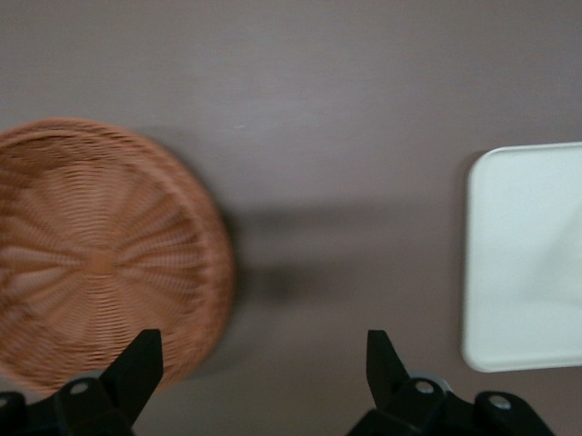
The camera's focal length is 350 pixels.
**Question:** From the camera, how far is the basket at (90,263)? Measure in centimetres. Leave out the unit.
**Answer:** 38.6

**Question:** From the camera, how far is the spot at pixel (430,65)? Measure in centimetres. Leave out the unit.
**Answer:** 36.7

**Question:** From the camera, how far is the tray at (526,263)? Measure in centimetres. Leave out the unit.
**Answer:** 40.7

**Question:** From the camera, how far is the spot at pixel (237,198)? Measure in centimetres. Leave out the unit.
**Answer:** 38.7

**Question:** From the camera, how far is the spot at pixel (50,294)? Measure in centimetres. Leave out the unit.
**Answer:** 39.3

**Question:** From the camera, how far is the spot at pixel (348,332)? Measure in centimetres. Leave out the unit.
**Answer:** 42.2

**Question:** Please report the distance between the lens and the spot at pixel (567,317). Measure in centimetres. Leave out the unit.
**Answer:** 42.0

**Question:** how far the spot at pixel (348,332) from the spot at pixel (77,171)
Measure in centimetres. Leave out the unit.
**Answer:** 35.0

